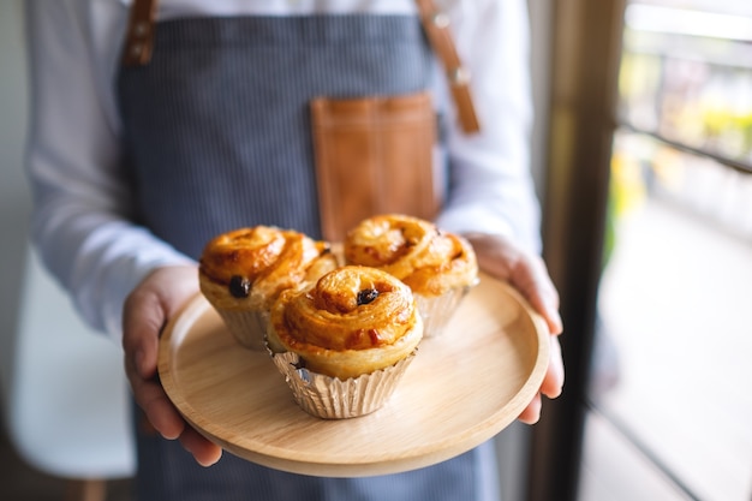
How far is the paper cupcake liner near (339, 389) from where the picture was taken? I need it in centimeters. The z-distance from the camera to the paper cupcake liner near (339, 389) is 66.5 cm.
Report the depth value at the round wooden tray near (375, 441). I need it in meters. The depth of the round wooden tray near (375, 441) is 0.657 m.
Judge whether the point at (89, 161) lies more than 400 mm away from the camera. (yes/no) yes
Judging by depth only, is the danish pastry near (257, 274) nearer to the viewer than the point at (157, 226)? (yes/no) yes
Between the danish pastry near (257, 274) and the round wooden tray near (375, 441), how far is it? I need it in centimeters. The real-world distance between the round wooden tray near (375, 441) and the danish pastry near (257, 274) is approximately 15.1 cm.
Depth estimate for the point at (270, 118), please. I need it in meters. From the viewpoint of this photo, the point at (270, 118) is 0.881 m away.
